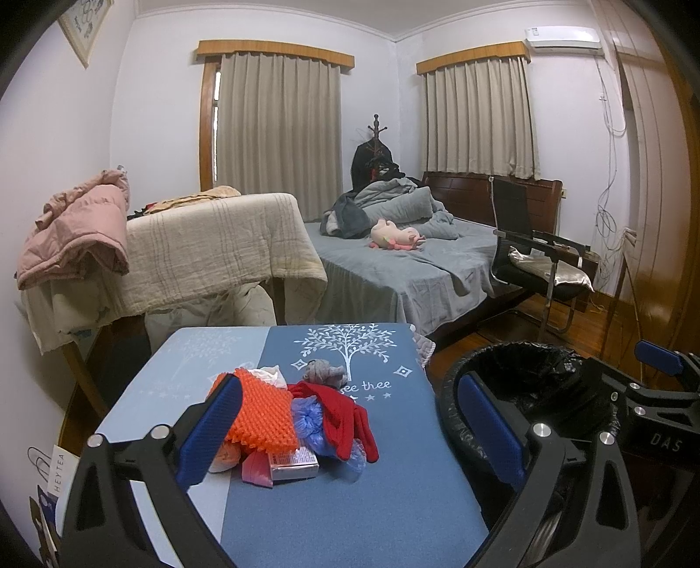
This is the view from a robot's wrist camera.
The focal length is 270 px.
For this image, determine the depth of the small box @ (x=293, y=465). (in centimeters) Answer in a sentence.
In camera coordinates, the small box @ (x=293, y=465) has a depth of 25.3 centimeters.

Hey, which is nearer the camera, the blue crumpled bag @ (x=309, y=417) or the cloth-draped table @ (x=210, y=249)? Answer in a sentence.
Of the two, the blue crumpled bag @ (x=309, y=417) and the cloth-draped table @ (x=210, y=249), the one nearest the camera is the blue crumpled bag.

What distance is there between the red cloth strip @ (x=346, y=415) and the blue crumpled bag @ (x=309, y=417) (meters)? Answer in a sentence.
The actual distance between the red cloth strip @ (x=346, y=415) and the blue crumpled bag @ (x=309, y=417) is close to 0.046 meters.

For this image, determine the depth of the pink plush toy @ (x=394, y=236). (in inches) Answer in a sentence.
Seen from the camera, the pink plush toy @ (x=394, y=236) lies at a depth of 55.7 inches.

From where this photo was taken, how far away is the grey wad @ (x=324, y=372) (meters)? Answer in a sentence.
From where the picture was taken, the grey wad @ (x=324, y=372) is about 0.406 meters away.

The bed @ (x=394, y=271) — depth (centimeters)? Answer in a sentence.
From where the picture was taken, the bed @ (x=394, y=271) is about 111.0 centimeters away.

